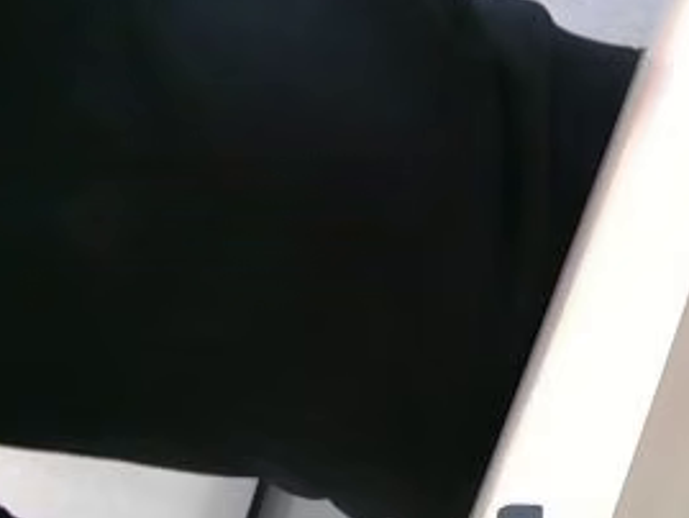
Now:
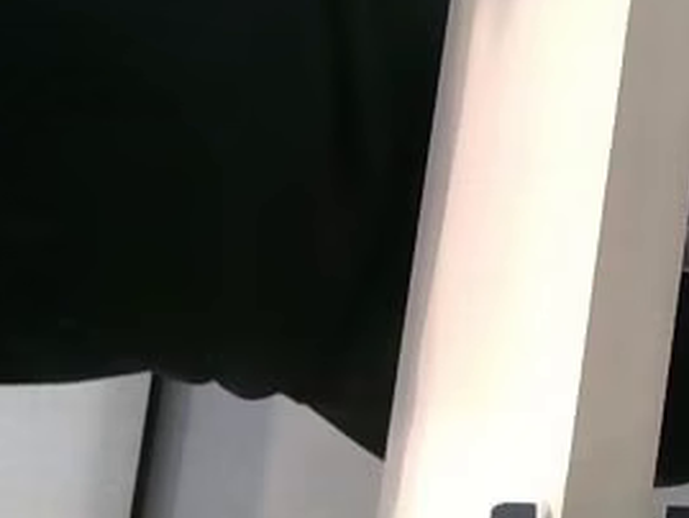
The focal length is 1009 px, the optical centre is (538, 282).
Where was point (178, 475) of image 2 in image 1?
out of view
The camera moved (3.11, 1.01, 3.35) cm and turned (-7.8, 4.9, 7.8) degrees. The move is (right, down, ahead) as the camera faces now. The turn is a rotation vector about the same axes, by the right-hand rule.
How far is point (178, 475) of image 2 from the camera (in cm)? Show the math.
Match in image 1: out of view, so can't triangulate
Depth: about 110.3 cm
